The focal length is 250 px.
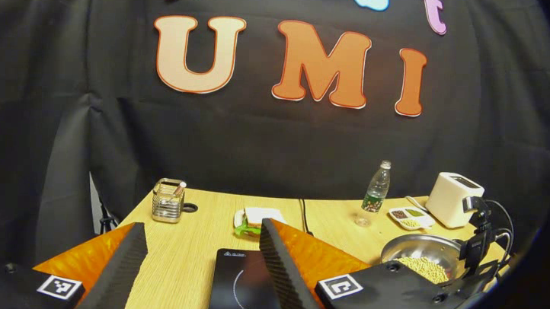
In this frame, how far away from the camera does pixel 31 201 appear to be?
40.0cm

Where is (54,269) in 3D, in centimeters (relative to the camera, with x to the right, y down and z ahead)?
(-8.6, 6.5, 6.2)

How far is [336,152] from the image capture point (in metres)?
0.88

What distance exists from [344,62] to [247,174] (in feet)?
1.88

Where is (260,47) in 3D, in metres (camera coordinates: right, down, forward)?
(-0.030, -0.405, 0.752)

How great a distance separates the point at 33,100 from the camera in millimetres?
390

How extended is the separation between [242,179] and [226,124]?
23.2 cm

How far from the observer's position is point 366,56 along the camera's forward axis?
81.5 centimetres

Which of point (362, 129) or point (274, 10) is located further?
point (362, 129)

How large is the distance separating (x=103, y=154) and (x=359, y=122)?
0.96 m

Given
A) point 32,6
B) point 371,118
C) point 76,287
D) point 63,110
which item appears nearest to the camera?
point 76,287

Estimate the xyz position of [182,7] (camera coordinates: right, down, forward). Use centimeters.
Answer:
(-29.6, -59.1, 67.2)

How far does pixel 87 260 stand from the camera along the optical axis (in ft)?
0.26

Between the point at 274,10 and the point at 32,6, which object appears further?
the point at 274,10

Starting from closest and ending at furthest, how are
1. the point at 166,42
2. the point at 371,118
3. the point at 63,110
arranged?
the point at 63,110 → the point at 166,42 → the point at 371,118

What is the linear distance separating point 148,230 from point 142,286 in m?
0.18

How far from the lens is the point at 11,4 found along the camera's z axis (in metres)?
0.20

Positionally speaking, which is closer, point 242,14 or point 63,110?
point 63,110

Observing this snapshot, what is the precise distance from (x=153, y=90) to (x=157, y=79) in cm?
4.8

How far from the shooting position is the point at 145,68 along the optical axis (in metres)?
0.71

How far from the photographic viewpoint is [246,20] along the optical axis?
72.1cm

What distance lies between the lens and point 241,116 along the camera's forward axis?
0.80 meters

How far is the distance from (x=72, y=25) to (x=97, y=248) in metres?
0.87
